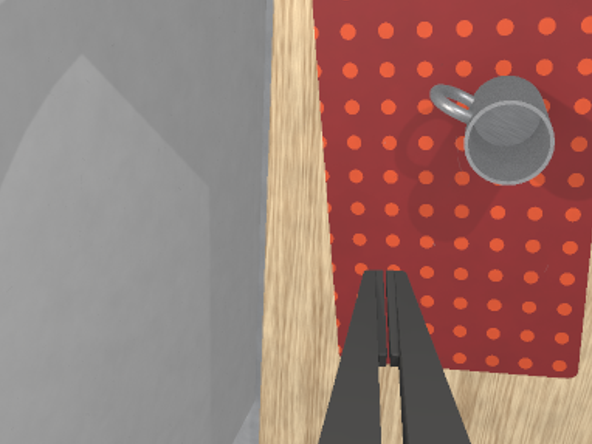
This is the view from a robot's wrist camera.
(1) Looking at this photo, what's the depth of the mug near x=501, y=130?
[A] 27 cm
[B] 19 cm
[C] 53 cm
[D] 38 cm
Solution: C
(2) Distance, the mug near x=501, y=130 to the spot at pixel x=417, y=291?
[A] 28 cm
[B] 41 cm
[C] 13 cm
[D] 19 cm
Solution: D
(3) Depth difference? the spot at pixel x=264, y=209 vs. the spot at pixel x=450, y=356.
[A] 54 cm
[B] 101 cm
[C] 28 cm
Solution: B
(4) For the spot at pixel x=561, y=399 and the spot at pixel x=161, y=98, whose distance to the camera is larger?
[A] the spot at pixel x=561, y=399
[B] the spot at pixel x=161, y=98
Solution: B
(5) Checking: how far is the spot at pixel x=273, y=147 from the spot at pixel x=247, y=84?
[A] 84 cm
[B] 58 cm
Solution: A
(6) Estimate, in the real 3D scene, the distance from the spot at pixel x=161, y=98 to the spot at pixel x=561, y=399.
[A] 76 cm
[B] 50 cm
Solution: A
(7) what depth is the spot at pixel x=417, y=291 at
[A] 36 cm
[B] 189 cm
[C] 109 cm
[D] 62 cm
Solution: D
